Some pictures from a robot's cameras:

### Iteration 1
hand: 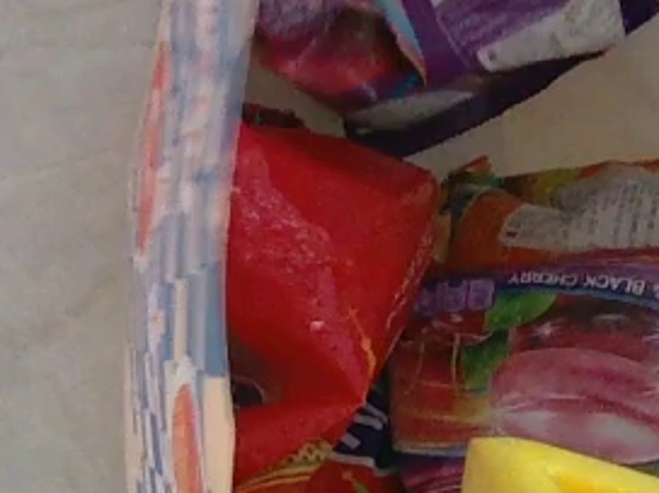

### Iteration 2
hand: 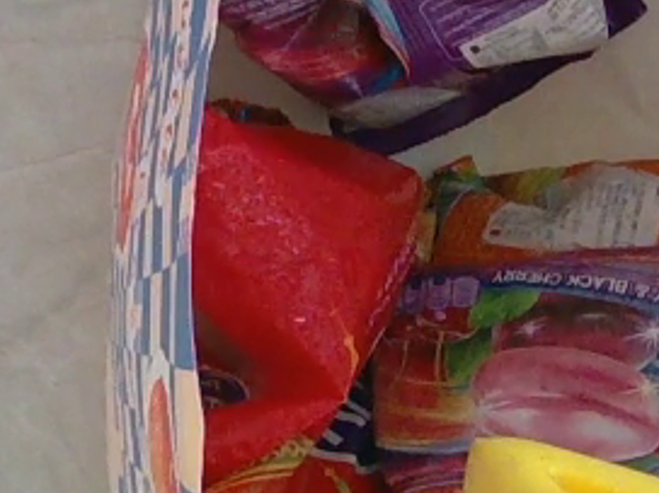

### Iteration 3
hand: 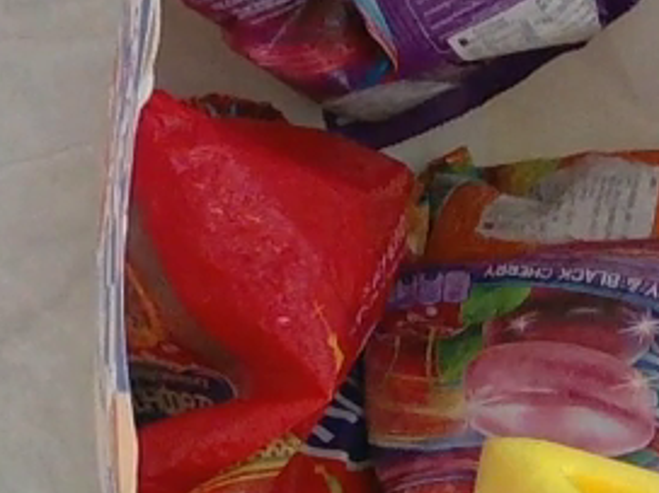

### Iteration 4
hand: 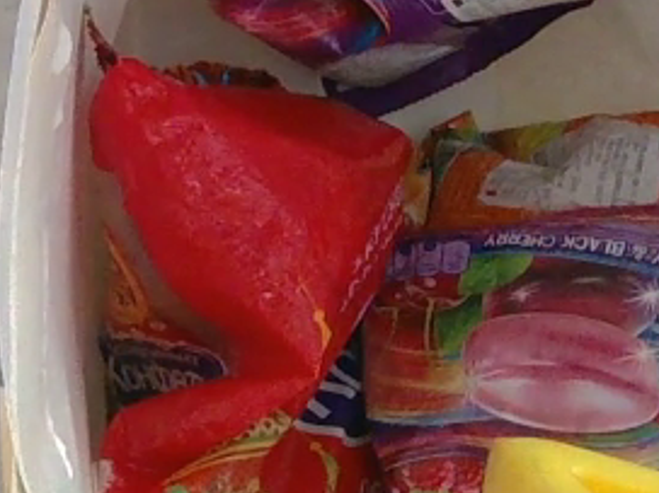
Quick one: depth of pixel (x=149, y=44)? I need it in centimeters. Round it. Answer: 30 cm.
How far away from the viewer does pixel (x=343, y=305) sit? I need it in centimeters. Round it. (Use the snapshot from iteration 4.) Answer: 25 cm.
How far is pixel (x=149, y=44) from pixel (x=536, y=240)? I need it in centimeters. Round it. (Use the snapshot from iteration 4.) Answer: 13 cm.
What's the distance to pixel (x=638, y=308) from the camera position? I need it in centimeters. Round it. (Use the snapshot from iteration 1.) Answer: 29 cm.
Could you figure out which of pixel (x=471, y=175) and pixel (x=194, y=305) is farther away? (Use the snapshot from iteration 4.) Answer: Pixel (x=471, y=175).
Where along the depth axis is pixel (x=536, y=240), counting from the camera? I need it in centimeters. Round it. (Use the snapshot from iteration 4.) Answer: 29 cm.
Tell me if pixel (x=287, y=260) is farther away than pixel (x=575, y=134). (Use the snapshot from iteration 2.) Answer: No.
